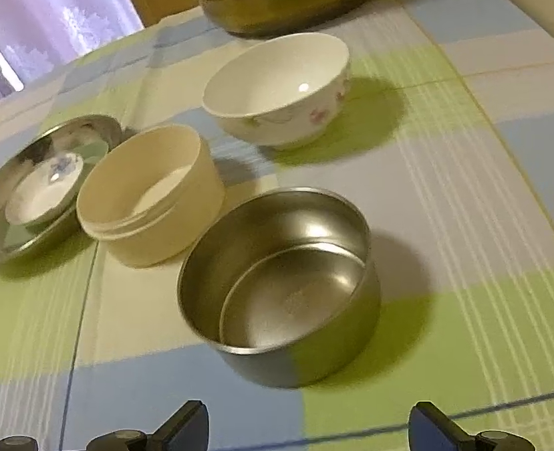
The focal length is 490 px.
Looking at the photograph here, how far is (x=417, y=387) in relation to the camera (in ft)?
0.809

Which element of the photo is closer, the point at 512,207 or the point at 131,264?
the point at 512,207

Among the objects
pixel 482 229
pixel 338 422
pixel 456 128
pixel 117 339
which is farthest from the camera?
pixel 456 128

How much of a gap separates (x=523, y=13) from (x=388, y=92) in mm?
211

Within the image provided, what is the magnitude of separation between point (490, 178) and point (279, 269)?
16.1 centimetres

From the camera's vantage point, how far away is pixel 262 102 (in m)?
0.441

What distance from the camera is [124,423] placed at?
29.1 centimetres

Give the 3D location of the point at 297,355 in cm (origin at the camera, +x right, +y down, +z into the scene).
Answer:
(1.0, 6.5, 24.5)

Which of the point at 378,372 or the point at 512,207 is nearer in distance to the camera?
the point at 378,372

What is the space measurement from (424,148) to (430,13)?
0.251 meters

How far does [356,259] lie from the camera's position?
31.5cm

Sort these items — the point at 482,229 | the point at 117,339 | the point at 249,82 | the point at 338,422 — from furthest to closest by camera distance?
the point at 249,82 → the point at 117,339 → the point at 482,229 → the point at 338,422

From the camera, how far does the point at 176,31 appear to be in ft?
2.412

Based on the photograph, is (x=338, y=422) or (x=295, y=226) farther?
(x=295, y=226)

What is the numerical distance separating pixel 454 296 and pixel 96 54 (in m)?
0.765

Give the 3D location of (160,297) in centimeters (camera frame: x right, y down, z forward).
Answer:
(-8.6, 5.1, 35.6)

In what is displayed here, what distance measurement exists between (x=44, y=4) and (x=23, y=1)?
8.4 centimetres

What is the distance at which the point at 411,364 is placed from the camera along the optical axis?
25.7 centimetres

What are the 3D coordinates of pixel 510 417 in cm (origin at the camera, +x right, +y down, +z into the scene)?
(11.7, 9.3, 21.6)

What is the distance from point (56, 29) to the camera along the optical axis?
1.620 meters

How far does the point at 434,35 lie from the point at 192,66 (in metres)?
0.301

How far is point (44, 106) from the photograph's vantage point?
0.736 meters

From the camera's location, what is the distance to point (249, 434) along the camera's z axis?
0.260 metres
